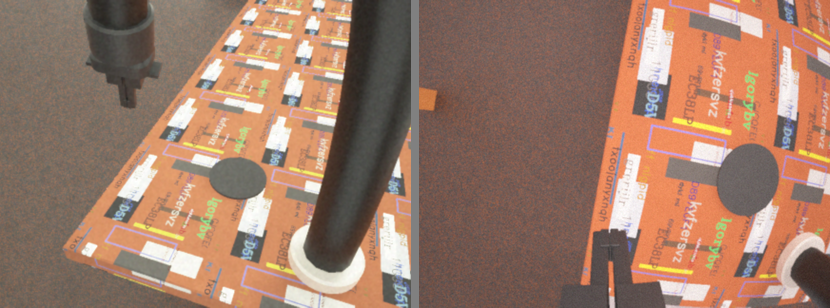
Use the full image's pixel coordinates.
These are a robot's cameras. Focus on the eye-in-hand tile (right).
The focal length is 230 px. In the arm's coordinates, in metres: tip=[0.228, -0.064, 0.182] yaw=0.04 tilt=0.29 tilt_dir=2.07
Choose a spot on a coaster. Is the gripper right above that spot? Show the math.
Coaster: at (748, 179)
Where the gripper would land: (622, 189)
Offset right in the image ≈ 0.153 m
Offset up in the image ≈ 0.008 m
Image right, in the arm's axes = (cos(yaw), sin(yaw)) = (cos(0.04), sin(0.04)) = (0.999, 0.040)
Image up, in the arm's axes = (-sin(yaw), cos(yaw)) = (-0.040, 0.999)
Move = offset right × image right + offset up × image up = 0.153 × (0.999, 0.040) + 0.008 × (-0.040, 0.999) = (0.153, 0.014) m
Goal = tip + move = (0.228, -0.064) + (0.153, 0.014) = (0.381, -0.050) m
Length of the move = √(0.153² + 0.014²) = 0.154 m
Lined up (within 0.02 m)? 0.154 ≥ 0.02, so no
